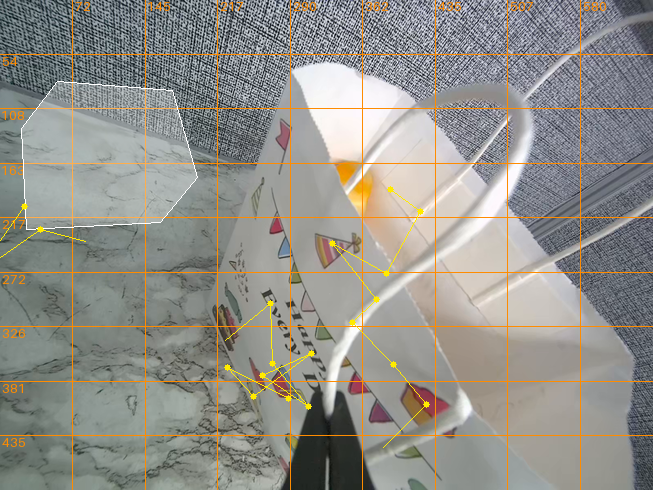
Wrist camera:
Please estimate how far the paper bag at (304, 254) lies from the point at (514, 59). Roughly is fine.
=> 20 in
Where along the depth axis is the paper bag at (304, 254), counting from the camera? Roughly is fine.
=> 5 in
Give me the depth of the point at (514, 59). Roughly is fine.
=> 17 in
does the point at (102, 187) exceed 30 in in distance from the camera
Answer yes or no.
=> no
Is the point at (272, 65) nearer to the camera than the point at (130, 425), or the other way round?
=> the point at (130, 425)
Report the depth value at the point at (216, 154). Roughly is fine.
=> 18 in
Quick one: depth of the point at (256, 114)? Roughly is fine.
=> 17 in
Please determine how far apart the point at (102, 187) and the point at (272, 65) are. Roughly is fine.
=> 11 in
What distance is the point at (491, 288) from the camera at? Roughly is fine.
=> 8 in
